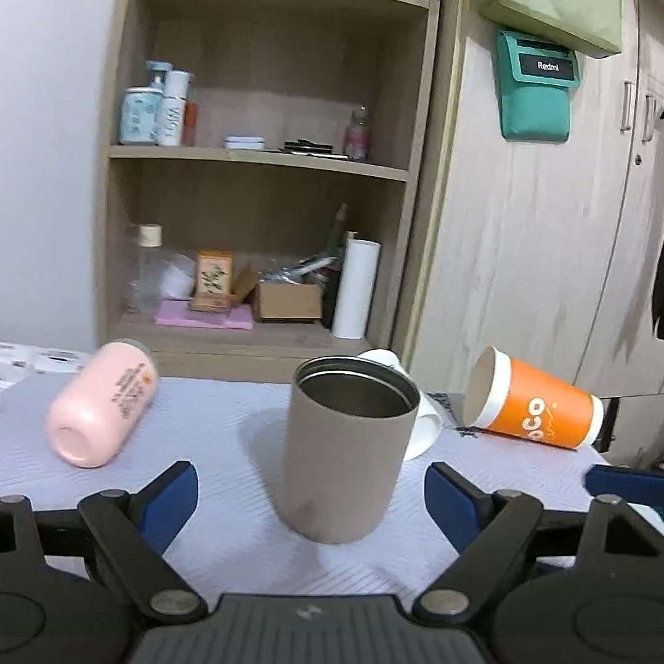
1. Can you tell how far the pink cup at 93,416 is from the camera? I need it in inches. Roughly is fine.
About 11 in
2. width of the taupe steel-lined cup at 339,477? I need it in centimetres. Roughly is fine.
About 7 cm
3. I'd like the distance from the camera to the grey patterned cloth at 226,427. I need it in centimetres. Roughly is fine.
About 38 cm
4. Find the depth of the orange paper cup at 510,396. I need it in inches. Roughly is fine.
About 15 in
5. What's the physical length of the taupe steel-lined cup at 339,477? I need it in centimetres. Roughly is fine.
About 12 cm
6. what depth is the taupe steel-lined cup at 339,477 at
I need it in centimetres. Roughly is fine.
About 25 cm
